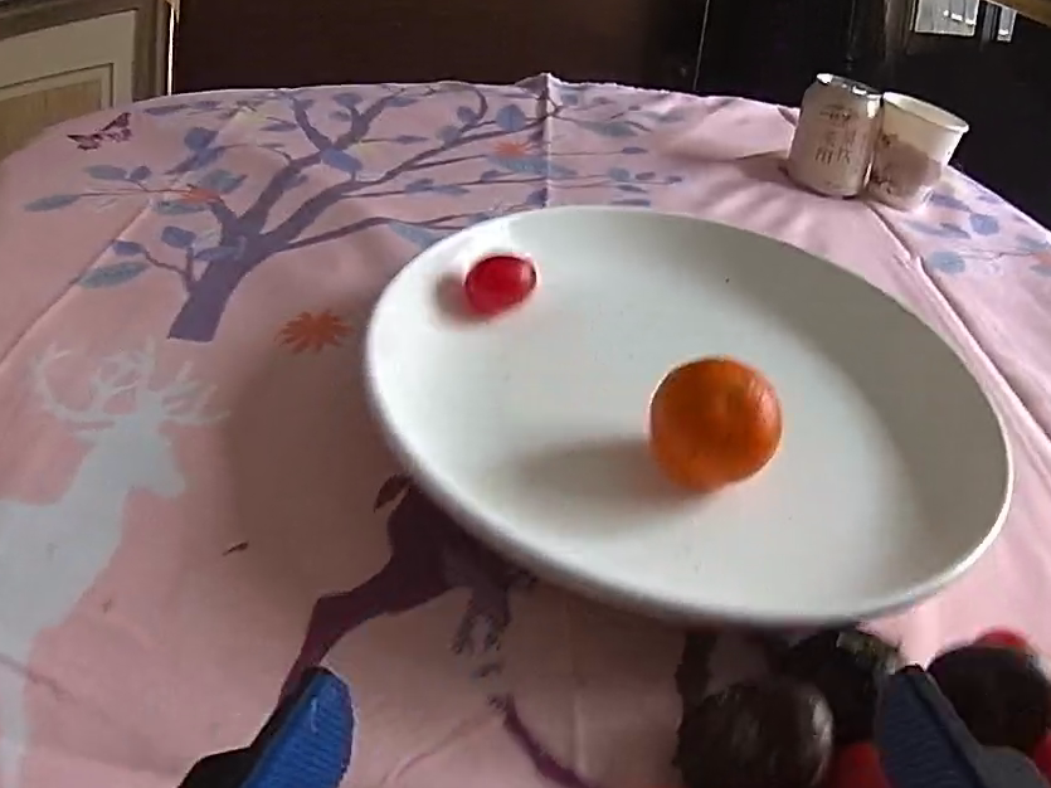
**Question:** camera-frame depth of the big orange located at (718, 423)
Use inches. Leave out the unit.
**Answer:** 10.5

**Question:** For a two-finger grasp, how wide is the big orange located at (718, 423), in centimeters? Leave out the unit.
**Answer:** 4.8

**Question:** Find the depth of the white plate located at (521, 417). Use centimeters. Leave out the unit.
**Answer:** 29.9

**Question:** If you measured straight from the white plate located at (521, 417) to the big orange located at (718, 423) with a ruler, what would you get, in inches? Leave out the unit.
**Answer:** 3.1

